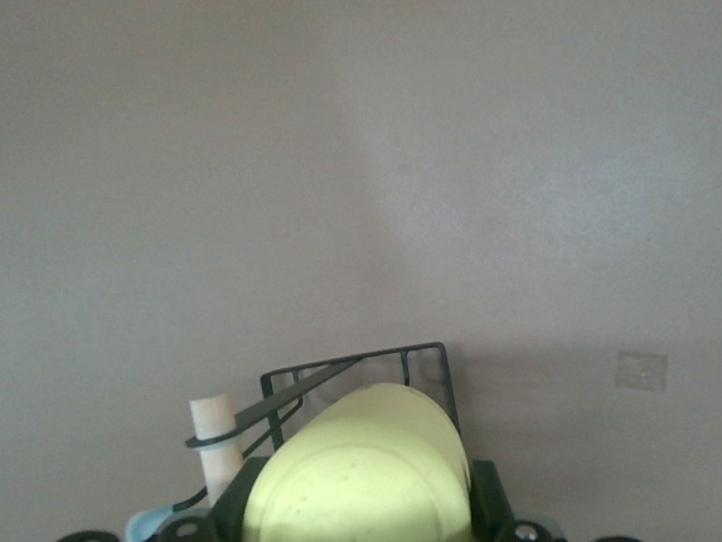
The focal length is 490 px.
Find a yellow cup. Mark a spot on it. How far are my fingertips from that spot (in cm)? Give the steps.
Where the fingertips would meet: pixel (374, 482), depth ≈ 16.4 cm
Yellow cup: pixel (357, 517), depth ≈ 12.0 cm
Ahead = object depth − fingertip depth = 12.0 − 16.4 = -4.4 cm
Right of the fingertips ≈ -0.1 cm
Down from the fingertips ≈ -0.7 cm
Straight-line distance = √(ahead² + right² + down²) = √((-4.4)² + (-0.1)² + (-0.7)²) = 4.5 cm
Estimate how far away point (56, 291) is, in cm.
38.6
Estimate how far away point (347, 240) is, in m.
0.34
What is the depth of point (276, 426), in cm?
34.6
